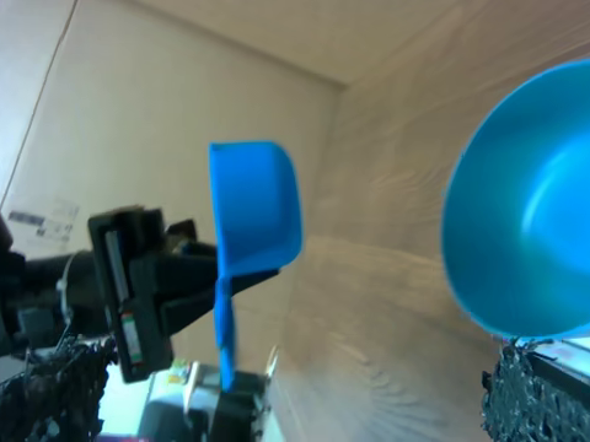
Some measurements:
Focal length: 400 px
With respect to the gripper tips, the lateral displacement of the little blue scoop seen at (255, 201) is 3 cm left.
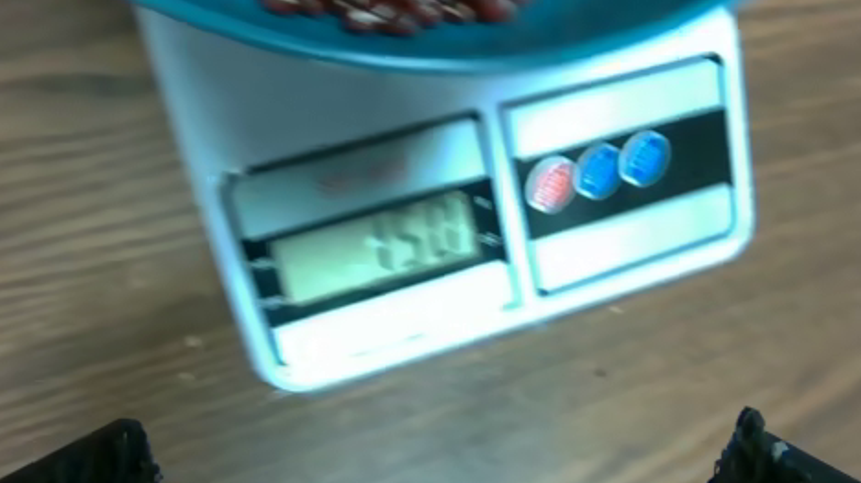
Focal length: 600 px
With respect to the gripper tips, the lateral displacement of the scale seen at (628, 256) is 5 cm right.
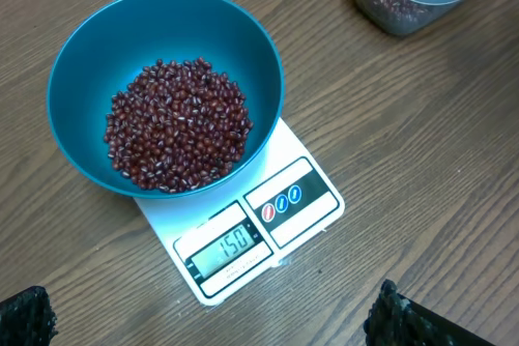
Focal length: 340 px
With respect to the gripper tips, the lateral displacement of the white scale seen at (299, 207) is 7 cm right.
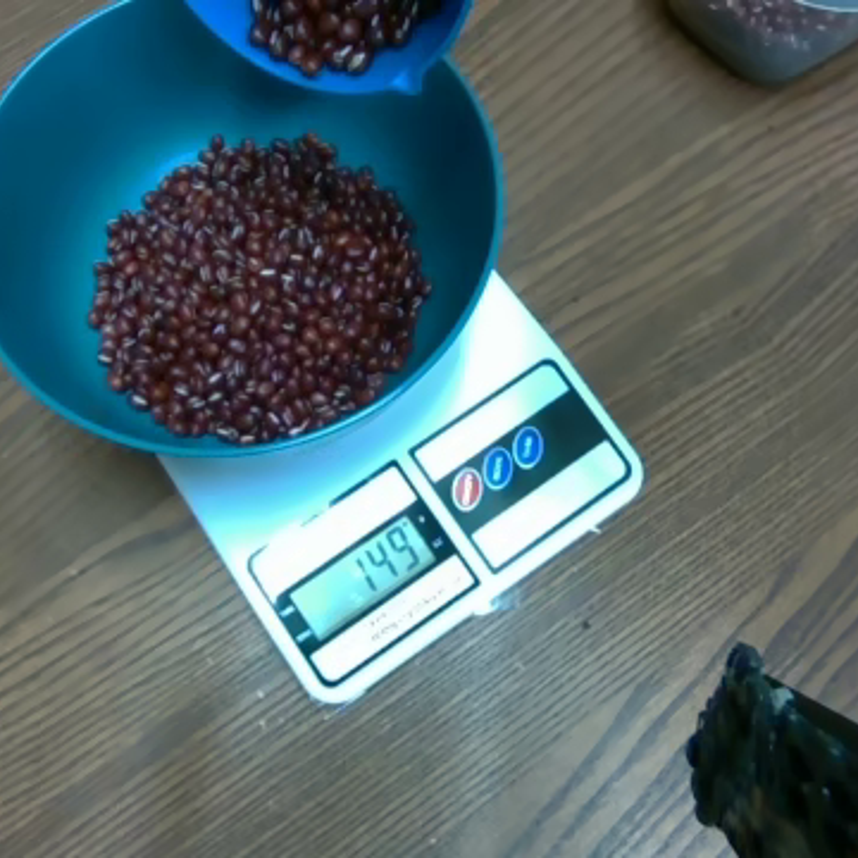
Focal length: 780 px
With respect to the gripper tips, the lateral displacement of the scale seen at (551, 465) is 8 cm right.
